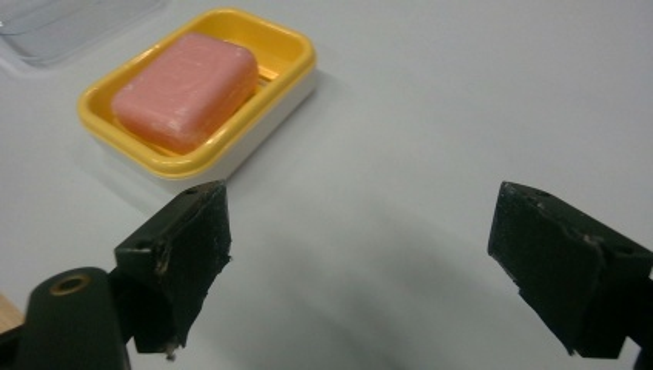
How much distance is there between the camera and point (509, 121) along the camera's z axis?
23.1 centimetres

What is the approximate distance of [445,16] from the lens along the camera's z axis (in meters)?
0.30

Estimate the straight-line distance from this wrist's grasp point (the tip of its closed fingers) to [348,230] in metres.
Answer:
0.07

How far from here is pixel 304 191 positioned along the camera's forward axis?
19.6 centimetres

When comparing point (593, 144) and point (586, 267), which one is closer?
point (586, 267)

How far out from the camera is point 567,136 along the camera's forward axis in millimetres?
224

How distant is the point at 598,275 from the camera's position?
0.06 m

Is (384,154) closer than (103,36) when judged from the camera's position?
Yes

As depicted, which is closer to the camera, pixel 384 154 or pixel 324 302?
pixel 324 302

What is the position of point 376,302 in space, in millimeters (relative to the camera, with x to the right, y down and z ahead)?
(25, 58, 163)

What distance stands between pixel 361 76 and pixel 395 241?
13.5 centimetres

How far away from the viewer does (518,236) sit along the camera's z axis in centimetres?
8.3

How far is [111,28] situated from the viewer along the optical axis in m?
0.28

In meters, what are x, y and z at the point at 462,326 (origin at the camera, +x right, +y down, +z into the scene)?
(0.065, 0.067, 0.157)

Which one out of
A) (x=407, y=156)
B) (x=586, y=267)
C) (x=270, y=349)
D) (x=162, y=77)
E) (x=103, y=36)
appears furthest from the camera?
(x=103, y=36)

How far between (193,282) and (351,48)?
24.5 cm

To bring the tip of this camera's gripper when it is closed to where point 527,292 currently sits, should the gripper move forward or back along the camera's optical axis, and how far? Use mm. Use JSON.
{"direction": "back", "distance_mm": 32}

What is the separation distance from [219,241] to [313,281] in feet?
0.31

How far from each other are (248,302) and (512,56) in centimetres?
27.3

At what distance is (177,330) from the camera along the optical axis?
0.07m

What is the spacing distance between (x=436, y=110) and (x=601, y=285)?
7.44 inches

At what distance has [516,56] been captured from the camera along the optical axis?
0.892 ft

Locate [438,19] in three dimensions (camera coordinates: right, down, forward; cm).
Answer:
(10.1, -14.8, 29.9)

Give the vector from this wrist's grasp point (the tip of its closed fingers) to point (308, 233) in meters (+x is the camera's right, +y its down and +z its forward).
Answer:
(-0.018, 0.020, 0.070)

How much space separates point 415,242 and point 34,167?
232 millimetres

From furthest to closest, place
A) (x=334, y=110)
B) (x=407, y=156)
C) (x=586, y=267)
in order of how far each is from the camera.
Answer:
(x=334, y=110) → (x=407, y=156) → (x=586, y=267)

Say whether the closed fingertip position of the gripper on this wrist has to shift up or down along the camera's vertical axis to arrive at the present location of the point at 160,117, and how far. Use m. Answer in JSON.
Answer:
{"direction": "up", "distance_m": 0.041}
